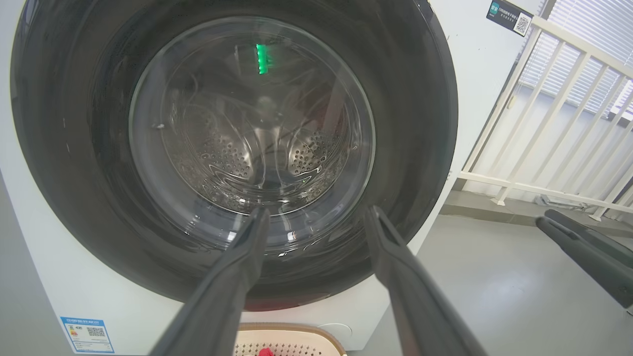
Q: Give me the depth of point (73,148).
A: 25.7 cm
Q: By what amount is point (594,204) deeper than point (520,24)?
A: 156.2 cm
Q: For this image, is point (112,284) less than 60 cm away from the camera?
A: yes
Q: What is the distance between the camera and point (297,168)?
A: 37.9 cm
